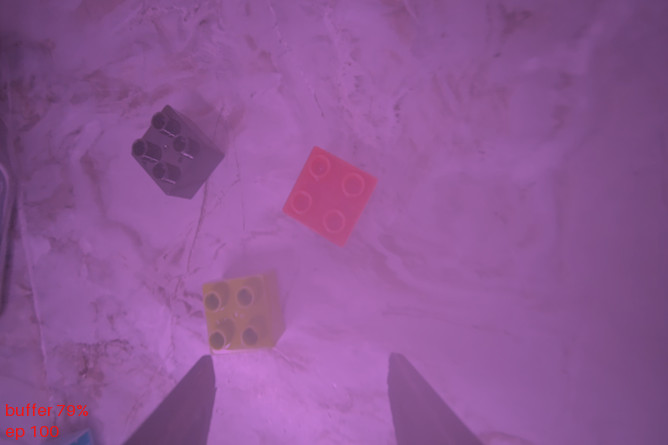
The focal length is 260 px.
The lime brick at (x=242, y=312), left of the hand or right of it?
Left
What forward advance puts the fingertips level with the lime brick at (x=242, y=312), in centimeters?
2.8cm
